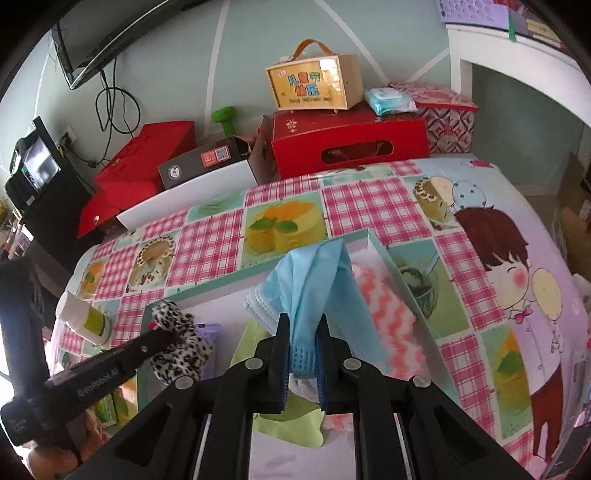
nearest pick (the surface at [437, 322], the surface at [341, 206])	the surface at [437, 322]
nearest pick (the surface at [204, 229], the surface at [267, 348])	the surface at [267, 348]
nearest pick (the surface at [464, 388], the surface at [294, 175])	the surface at [464, 388]
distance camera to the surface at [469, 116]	362 mm
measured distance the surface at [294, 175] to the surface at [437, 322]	371 mm
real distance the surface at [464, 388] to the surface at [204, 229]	399 mm
